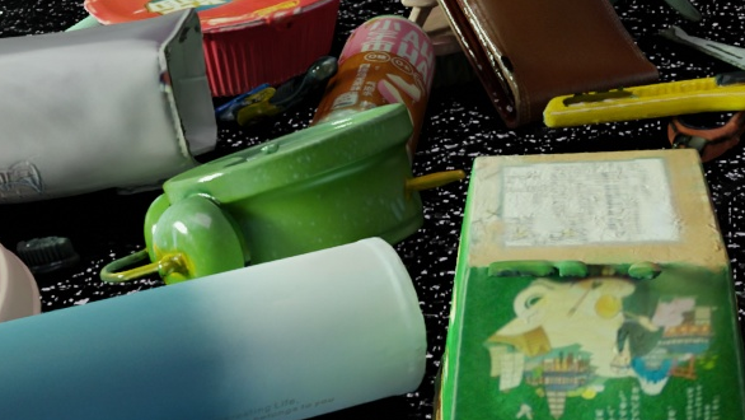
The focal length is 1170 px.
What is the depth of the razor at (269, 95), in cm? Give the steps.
Edges: (218, 119), (338, 65)
Real span across the view ~ 7.7 cm
Span in pixels = sqrt((338 - 218)**2 + (119 - 65)**2) = 132 px
Distance = focal length * real span / span in pixels = 1170 * 7.7 / 132 = 68.2 cm
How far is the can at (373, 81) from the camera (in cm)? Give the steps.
Edges: (312, 123), (428, 37)
Real span across the view ~ 8.1 cm
Span in pixels = sqrt((428 - 312)**2 + (123 - 37)**2) = 144 px
Distance = focal length * real span / span in pixels = 1170 * 8.1 / 144 = 65.8 cm
